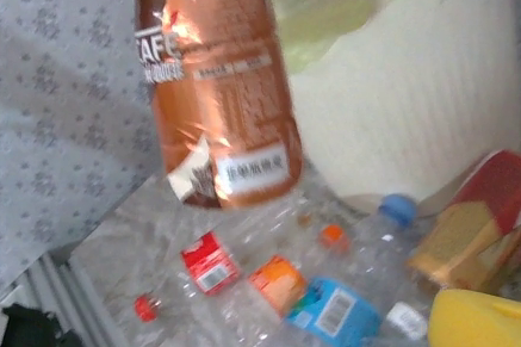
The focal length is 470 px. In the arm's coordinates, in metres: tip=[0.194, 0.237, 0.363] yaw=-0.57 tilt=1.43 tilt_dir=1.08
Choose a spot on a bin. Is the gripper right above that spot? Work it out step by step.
Bin: pixel (409, 104)
Going straight down, the gripper lands: below the picture
Offset right in the picture ≈ 0.095 m
Offset up in the picture ≈ 0.267 m
Picture right, in the arm's axes = (cos(yaw), sin(yaw)) = (cos(-0.57), sin(-0.57)) = (0.842, -0.540)
Picture up, in the arm's axes = (-sin(yaw), cos(yaw)) = (0.540, 0.842)
Move = offset right × picture right + offset up × picture up = 0.095 × (0.842, -0.540) + 0.267 × (0.540, 0.842) = (0.224, 0.174) m
Target = tip + move = (0.194, 0.237) + (0.224, 0.174) = (0.418, 0.411) m
Distance to move = √(0.224² + 0.174²) = 0.284 m
Lined up (within 0.02 m)? 0.284 ≥ 0.02, so no
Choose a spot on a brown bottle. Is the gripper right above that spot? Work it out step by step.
Brown bottle: pixel (212, 80)
Going straight down, the gripper lands: below the picture
Offset right in the picture ≈ 0.007 m
Offset up in the picture ≈ 0.095 m
Picture right, in the arm's axes = (cos(yaw), sin(yaw)) = (cos(-0.57), sin(-0.57)) = (0.842, -0.540)
Picture up, in the arm's axes = (-sin(yaw), cos(yaw)) = (0.540, 0.842)
Move = offset right × picture right + offset up × picture up = 0.007 × (0.842, -0.540) + 0.095 × (0.540, 0.842) = (0.057, 0.076) m
Target = tip + move = (0.194, 0.237) + (0.057, 0.076) = (0.251, 0.313) m
Distance to move = √(0.057² + 0.076²) = 0.095 m
Lined up (within 0.02 m)? 0.095 ≥ 0.02, so no
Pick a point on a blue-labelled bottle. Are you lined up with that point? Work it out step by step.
Blue-labelled bottle: pixel (337, 313)
Going straight down, the gripper lands: below the picture
Offset right in the picture ≈ -0.027 m
Offset up in the picture ≈ 0.177 m
Picture right, in the arm's axes = (cos(yaw), sin(yaw)) = (cos(-0.57), sin(-0.57)) = (0.842, -0.540)
Picture up, in the arm's axes = (-sin(yaw), cos(yaw)) = (0.540, 0.842)
Move = offset right × picture right + offset up × picture up = -0.027 × (0.842, -0.540) + 0.177 × (0.540, 0.842) = (0.073, 0.164) m
Target = tip + move = (0.194, 0.237) + (0.073, 0.164) = (0.267, 0.401) m
Distance to move = √(0.073² + 0.164²) = 0.180 m
Lined up (within 0.02 m)? 0.180 ≥ 0.02, so no
